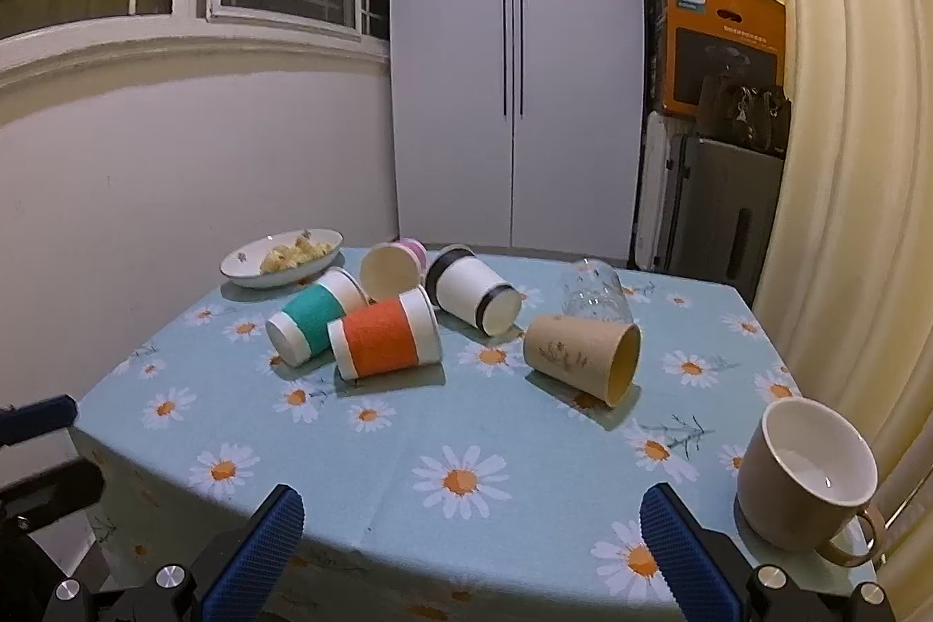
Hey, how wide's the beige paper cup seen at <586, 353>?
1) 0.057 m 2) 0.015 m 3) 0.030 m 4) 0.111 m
1
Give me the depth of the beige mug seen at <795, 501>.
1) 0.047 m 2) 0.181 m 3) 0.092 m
2
